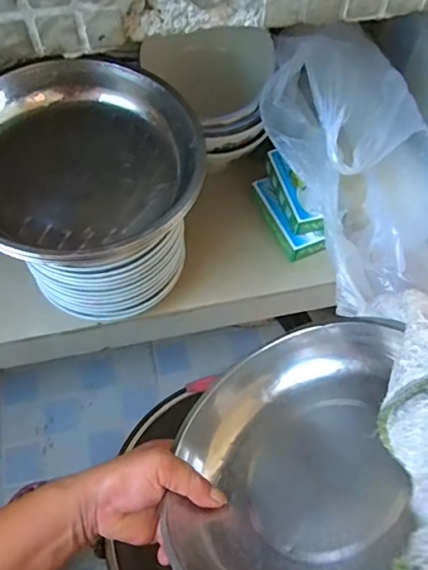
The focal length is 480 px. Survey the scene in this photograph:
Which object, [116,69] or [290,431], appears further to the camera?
[116,69]

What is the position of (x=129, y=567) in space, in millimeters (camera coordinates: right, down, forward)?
(-95, 318, 514)

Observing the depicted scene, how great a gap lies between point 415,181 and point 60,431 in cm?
71.9

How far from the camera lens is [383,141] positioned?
20.01 inches

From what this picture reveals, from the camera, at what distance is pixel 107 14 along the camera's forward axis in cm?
28.8

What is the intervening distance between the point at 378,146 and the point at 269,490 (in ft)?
1.17

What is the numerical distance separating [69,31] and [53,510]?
0.32 m

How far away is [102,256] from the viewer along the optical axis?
0.39 metres

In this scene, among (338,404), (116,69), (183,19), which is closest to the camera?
(183,19)

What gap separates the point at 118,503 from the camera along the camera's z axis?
1.132 ft

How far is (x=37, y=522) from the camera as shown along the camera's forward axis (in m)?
0.34

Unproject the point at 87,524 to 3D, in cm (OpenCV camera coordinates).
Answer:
(-9.6, 18.2, 34.7)

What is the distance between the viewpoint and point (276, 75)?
0.53 m

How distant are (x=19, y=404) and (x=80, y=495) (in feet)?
1.92

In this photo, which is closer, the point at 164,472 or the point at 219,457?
the point at 164,472

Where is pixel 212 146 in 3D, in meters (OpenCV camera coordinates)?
(-0.002, -0.159, 0.569)

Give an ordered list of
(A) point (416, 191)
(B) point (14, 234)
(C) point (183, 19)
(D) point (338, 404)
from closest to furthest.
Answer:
(C) point (183, 19)
(D) point (338, 404)
(B) point (14, 234)
(A) point (416, 191)

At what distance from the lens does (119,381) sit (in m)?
0.91

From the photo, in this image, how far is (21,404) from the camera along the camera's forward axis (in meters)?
0.86

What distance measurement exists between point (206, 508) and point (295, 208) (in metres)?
0.36

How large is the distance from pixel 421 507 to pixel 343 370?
0.14 m

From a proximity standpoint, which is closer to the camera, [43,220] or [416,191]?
[43,220]

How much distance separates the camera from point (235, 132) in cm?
56.3
